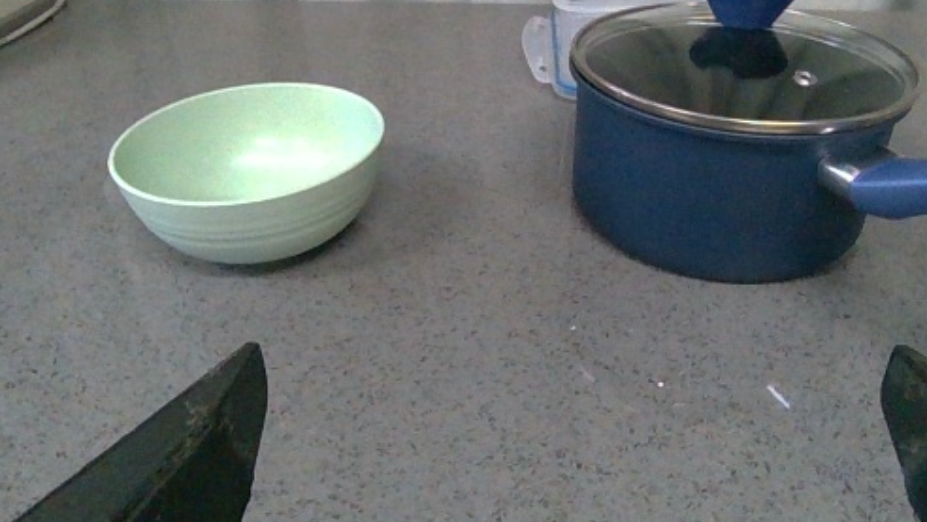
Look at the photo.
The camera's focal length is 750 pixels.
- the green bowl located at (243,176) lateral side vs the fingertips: left
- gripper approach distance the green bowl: 29.5 cm
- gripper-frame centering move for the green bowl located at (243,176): 15.2 cm left, 13.2 cm down
